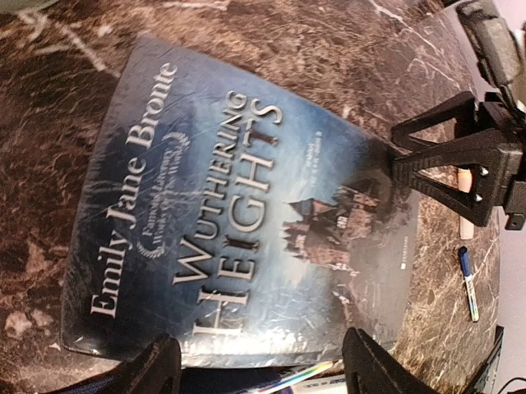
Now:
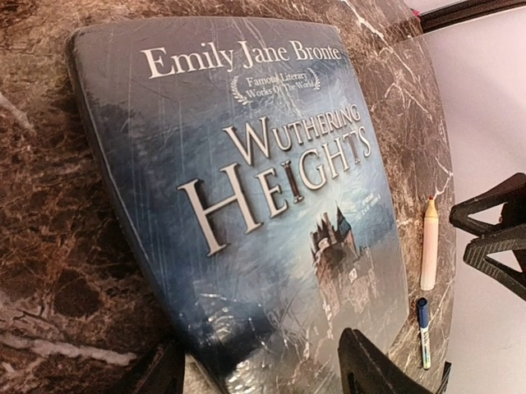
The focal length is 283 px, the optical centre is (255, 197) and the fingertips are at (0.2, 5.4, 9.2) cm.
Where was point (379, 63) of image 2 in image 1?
[399, 43]
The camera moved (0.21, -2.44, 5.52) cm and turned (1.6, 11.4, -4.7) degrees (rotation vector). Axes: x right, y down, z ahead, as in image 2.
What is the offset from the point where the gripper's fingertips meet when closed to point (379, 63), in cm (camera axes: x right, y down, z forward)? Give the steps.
Same point in image 1: (399, 43)
Lens distortion: too large to triangulate
Estimated depth ≈ 22.9 cm
Right of the camera ≈ 11.7 cm
Down from the camera ≈ -12.7 cm
Offset = (right, down, depth) − fingertips = (11.7, -12.7, 22.9) − (0.2, 5.4, 9.2) = (11.5, -18.1, 13.7) cm
Between the fingers? no
